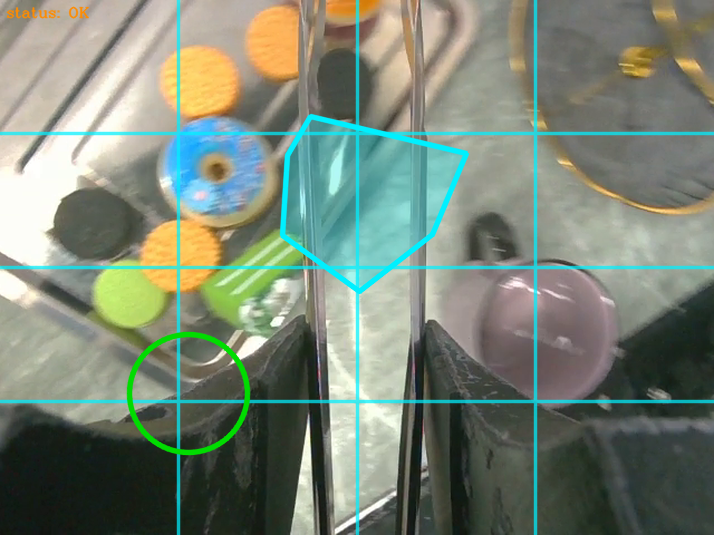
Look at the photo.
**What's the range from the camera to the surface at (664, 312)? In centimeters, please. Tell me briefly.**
Looks like 37.7 cm.

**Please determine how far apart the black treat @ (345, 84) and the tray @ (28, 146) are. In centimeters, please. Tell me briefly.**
Estimated: 21.0 cm.

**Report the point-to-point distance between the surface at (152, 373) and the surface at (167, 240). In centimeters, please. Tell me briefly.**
roughly 9.0 cm

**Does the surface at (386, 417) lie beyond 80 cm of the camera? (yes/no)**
No.

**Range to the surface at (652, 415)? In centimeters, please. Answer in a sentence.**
It's about 36.9 cm away.

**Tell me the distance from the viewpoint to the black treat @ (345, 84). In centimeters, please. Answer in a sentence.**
Its depth is about 33.1 cm.

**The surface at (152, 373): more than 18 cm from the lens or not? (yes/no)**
Yes.

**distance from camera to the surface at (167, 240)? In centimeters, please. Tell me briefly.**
Approximately 31.9 cm.

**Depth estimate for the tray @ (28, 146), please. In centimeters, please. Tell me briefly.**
Roughly 32.3 cm from the viewpoint.

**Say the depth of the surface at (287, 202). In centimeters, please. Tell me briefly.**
34.2 cm from the camera.

